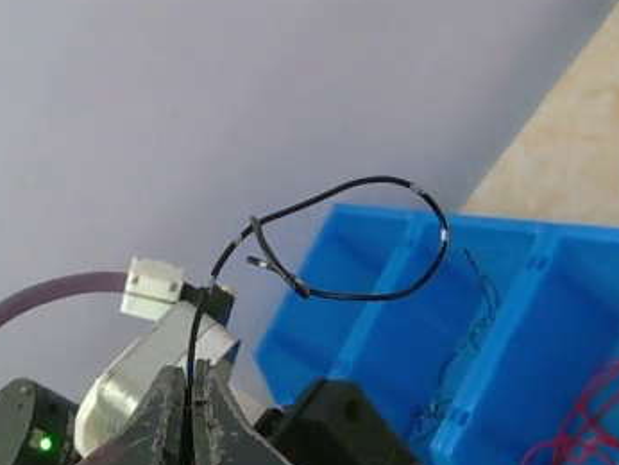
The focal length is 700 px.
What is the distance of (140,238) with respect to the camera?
76.1 cm

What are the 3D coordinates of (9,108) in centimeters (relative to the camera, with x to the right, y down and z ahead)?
(-29.5, -12.4, 66.7)

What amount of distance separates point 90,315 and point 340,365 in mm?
288

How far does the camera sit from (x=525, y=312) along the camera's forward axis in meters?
0.56

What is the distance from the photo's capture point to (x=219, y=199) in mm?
784

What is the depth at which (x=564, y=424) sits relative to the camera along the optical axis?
0.59m

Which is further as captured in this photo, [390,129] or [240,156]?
[390,129]

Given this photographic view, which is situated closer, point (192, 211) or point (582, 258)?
point (582, 258)

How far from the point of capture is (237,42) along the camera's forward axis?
2.427ft

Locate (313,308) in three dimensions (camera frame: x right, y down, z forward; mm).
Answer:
(3, 89, 818)

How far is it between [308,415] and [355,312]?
0.61 meters

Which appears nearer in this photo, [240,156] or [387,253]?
[240,156]

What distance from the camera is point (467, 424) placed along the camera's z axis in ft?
1.77

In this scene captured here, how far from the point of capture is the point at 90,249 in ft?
2.43

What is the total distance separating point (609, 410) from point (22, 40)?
0.61 meters

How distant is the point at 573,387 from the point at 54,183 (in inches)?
20.54

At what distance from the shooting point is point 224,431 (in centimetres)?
9.9

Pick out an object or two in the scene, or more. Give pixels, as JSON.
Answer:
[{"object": "thin black cable", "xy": [353, 242]}]
